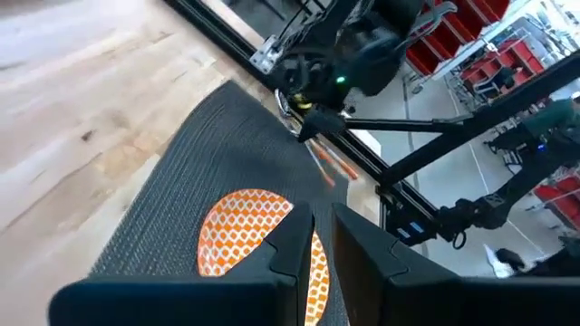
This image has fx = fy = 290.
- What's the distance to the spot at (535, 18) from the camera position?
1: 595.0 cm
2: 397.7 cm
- 2
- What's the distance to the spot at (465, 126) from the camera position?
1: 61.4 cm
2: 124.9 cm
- 1
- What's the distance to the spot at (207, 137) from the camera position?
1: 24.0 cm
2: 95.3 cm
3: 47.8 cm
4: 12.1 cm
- 3
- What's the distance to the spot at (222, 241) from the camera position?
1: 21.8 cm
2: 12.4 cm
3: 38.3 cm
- 3
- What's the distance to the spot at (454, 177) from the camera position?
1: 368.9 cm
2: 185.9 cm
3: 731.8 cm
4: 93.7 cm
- 1
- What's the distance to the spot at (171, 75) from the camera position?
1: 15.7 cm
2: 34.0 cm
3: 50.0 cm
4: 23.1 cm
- 3
